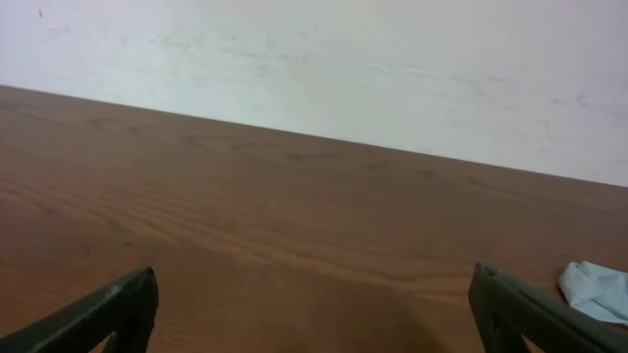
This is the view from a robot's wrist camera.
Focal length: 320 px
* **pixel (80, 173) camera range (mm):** 437
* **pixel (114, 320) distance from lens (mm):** 75
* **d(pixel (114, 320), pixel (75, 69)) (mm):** 769
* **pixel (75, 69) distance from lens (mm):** 652
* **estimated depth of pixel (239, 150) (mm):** 538
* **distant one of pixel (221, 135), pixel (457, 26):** pixel (221, 135)
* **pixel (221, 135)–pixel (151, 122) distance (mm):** 147
